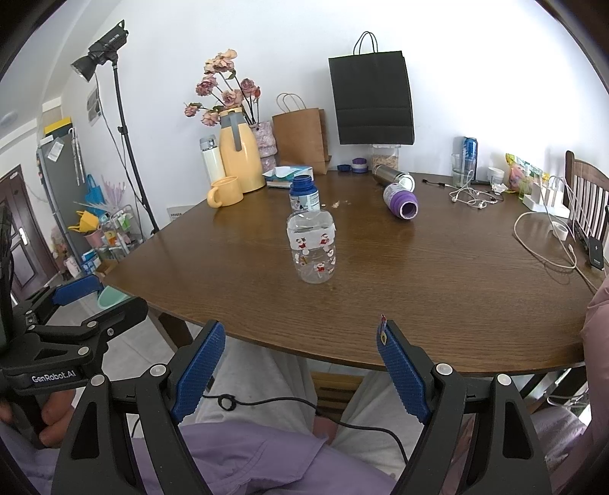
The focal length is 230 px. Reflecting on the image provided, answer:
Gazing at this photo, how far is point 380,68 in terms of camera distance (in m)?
0.511

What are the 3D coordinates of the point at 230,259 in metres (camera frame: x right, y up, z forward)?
(-0.134, -0.001, 0.433)

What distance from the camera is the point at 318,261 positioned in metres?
0.313

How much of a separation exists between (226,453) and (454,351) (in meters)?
0.270

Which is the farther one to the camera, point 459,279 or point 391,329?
point 459,279

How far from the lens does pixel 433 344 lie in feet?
0.729

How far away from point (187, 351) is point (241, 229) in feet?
1.550

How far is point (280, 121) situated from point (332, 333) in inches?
32.99

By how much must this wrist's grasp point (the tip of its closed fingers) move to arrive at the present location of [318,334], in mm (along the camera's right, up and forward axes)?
(19, -52, 137)

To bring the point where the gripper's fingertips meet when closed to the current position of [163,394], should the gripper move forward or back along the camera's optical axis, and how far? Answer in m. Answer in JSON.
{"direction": "back", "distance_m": 0.069}

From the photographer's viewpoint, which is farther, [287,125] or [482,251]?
[287,125]

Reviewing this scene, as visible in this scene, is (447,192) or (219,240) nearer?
(219,240)

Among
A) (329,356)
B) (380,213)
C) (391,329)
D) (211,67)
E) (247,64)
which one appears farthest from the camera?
(247,64)

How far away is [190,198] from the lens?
128.6 centimetres

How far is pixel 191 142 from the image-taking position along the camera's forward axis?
1050 millimetres

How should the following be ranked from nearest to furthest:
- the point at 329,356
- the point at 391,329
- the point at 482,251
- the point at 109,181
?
the point at 391,329, the point at 329,356, the point at 482,251, the point at 109,181

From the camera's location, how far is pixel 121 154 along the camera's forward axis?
1.310 metres

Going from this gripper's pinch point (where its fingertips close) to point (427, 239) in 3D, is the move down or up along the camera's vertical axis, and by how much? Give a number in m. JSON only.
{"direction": "up", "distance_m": 0.072}

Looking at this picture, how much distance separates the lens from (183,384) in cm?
6.5

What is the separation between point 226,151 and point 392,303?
69.0 cm

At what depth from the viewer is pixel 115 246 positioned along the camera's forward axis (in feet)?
5.196

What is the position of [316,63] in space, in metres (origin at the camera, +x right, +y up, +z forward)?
(0.059, 0.728, 0.648)

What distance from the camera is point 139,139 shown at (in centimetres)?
115.2

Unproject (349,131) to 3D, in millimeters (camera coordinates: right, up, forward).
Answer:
(159, 417, 678)

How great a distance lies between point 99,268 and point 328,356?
7.897ft

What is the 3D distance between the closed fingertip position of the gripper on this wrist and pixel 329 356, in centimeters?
13.4

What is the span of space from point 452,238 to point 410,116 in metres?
0.433
